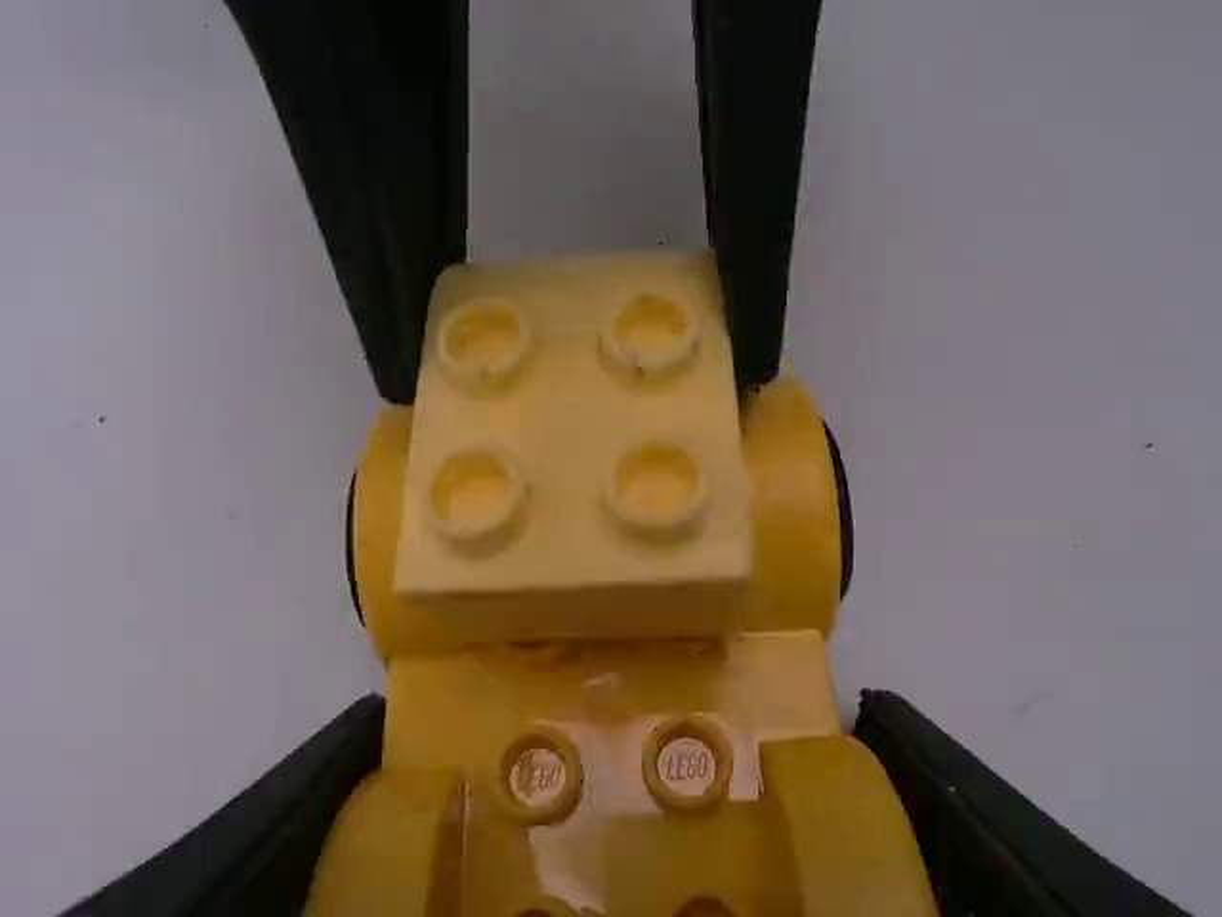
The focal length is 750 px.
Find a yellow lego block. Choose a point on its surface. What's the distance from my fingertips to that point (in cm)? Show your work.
Where the fingertips would meet: pixel (631, 736), depth ≈ 9.5 cm
Yellow lego block: pixel (575, 453), depth ≈ 7.2 cm
Forward = object depth − fingertip depth = 7.2 − 9.5 = -2.3 cm
Right of the fingertips ≈ -0.5 cm
Down from the fingertips ≈ -3.6 cm
Distance = √(forward² + right² + down²) = √((-2.3)² + (-0.5)² + (-3.6)²) = 4.3 cm
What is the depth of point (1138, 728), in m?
0.101
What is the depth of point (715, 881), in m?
0.074
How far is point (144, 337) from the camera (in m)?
0.138
